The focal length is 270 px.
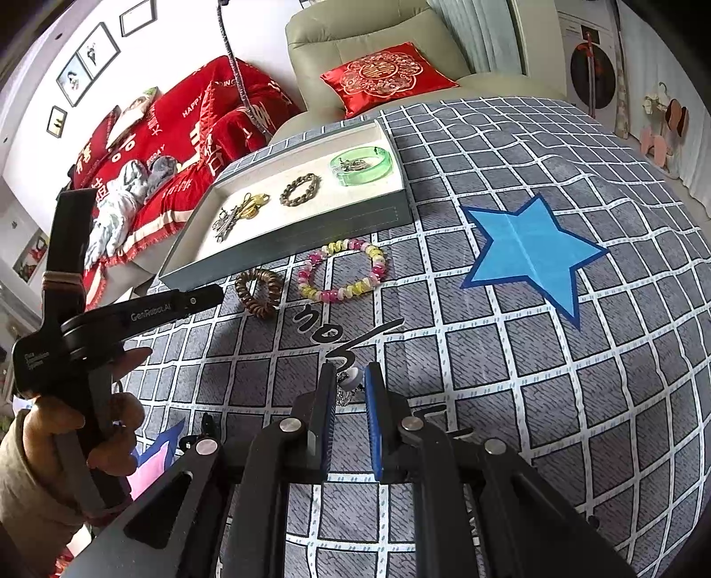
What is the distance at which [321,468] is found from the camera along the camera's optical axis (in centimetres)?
6.6

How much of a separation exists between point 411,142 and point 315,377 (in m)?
0.314

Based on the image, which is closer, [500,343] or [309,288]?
[500,343]

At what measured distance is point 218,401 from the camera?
0.615ft

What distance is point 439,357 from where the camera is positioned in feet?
0.502

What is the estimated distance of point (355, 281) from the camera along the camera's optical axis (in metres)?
0.209

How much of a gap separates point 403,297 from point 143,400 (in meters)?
0.283

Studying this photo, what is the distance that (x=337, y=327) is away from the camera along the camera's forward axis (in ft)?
0.627

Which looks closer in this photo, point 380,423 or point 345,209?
point 380,423

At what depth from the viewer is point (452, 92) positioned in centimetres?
61.7

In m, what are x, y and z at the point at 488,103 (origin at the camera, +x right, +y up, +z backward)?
(0.248, 0.355, -0.339)

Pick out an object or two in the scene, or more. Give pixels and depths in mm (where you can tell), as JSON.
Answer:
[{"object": "white bead", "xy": [352, 378]}, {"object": "red blanket", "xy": [191, 109], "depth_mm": 1085}]

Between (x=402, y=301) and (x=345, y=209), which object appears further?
(x=345, y=209)

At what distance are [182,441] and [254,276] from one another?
157mm

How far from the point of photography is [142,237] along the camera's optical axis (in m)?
1.033

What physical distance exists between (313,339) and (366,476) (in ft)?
0.329

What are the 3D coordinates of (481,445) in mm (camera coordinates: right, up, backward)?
(41, -43, -68)

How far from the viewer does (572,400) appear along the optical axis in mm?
108
